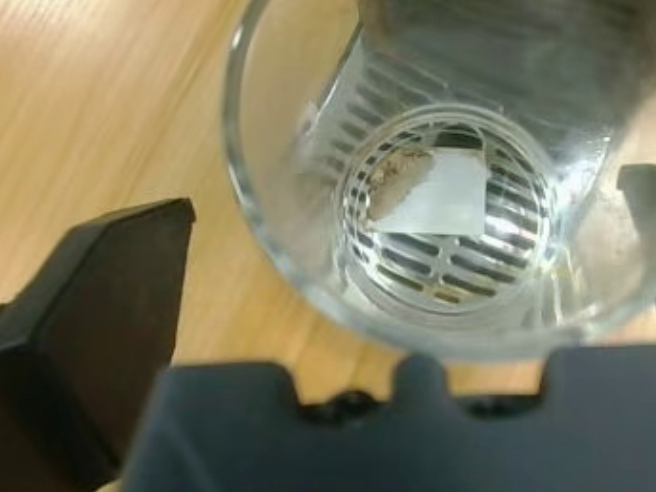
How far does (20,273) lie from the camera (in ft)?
0.65

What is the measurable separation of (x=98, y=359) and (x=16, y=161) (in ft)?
0.47

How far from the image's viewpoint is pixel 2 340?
79 millimetres

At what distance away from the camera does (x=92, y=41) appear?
8.27 inches

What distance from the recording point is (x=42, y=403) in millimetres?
84

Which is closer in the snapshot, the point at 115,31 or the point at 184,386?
the point at 184,386

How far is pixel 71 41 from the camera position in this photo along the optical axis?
0.21 meters

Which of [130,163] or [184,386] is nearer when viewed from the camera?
[184,386]

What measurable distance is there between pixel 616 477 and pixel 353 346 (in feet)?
0.45

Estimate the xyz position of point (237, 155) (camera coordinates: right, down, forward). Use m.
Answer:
(-0.012, -0.012, 0.080)

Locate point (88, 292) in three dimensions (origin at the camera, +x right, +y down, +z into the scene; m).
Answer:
(-0.035, 0.007, 0.090)

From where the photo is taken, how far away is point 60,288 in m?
0.09

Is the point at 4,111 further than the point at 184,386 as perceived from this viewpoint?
Yes

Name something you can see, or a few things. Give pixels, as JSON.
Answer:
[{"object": "small clear glass tumbler", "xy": [477, 111]}]

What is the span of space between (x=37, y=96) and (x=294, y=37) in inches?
5.90

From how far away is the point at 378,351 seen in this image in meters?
0.18

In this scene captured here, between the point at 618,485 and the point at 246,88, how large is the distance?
6.6cm

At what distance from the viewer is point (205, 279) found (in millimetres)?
191
